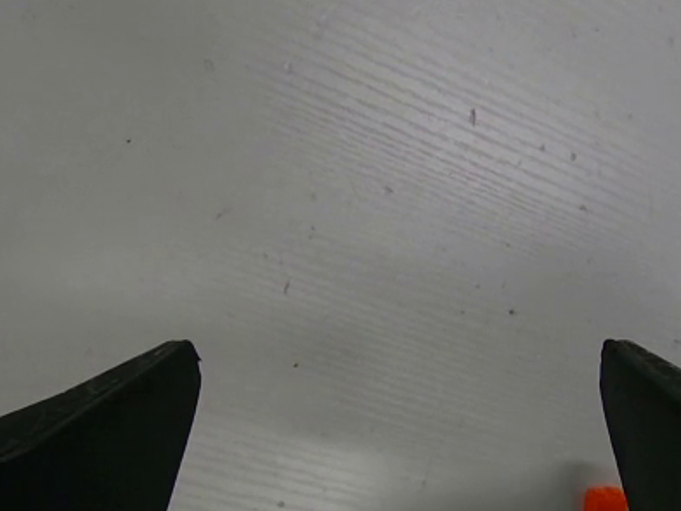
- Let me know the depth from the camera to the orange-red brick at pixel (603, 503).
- 26.4 centimetres.
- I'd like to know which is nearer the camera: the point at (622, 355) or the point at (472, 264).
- The point at (622, 355).
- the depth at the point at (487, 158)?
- 23.9 centimetres.
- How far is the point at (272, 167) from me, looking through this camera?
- 22.2 centimetres.
